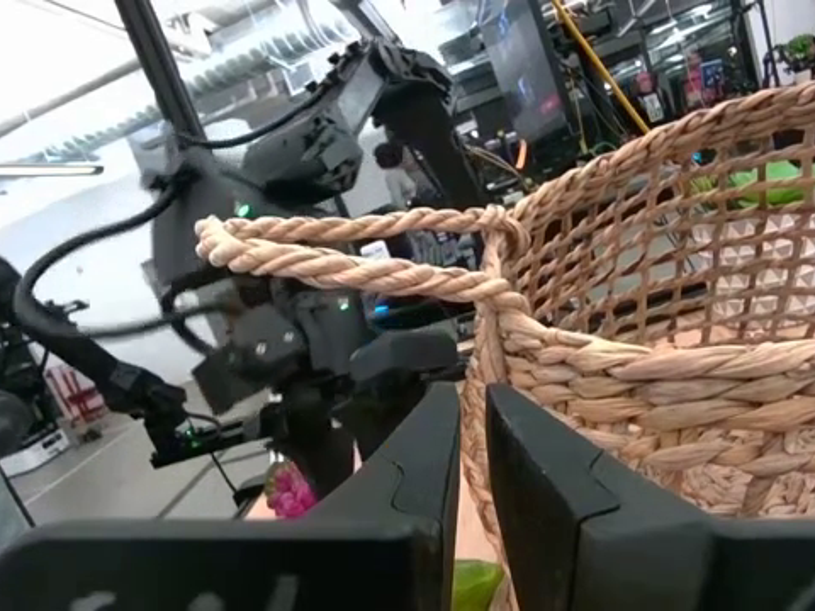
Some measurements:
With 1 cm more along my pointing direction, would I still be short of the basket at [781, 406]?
yes
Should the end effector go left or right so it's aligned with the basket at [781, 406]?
right
